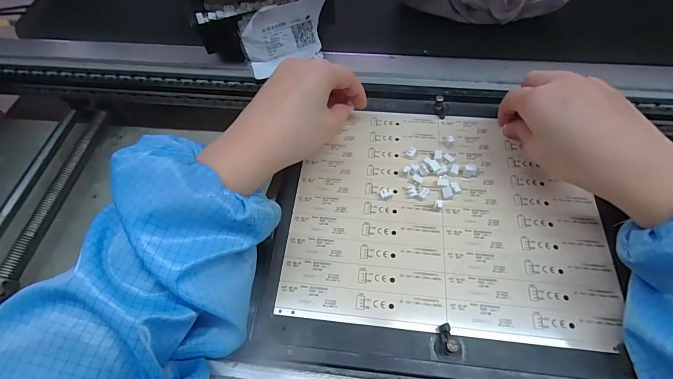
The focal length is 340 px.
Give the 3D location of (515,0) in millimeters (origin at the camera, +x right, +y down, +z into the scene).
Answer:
(203, -213, 386)

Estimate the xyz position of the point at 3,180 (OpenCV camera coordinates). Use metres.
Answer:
(-0.459, -0.012, 0.471)

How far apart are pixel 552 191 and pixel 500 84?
12.5 cm

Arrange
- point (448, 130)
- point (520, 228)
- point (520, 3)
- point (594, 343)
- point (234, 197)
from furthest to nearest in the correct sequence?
point (520, 3) → point (448, 130) → point (520, 228) → point (594, 343) → point (234, 197)

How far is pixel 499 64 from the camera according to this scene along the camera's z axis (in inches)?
14.71

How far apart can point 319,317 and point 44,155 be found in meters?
0.431

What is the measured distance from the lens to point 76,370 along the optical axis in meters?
0.175

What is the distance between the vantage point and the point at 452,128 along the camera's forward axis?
34.2 centimetres

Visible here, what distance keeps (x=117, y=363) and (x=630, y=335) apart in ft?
1.026

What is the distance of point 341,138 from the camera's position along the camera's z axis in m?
0.340

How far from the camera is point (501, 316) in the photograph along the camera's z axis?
10.02 inches

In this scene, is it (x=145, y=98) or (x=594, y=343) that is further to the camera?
(x=145, y=98)

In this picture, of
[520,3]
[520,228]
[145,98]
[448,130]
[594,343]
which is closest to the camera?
[594,343]

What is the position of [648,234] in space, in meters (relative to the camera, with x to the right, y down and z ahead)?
(0.192, 0.028, 0.210)

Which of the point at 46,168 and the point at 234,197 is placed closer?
the point at 234,197

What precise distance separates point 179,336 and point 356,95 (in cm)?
24.0

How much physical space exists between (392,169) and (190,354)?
0.218 metres

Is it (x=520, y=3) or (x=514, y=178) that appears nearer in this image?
(x=514, y=178)

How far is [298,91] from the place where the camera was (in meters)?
0.248

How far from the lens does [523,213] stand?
0.292 meters

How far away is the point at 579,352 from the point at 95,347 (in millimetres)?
307

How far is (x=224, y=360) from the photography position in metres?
0.243

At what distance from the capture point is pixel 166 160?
19.8 cm
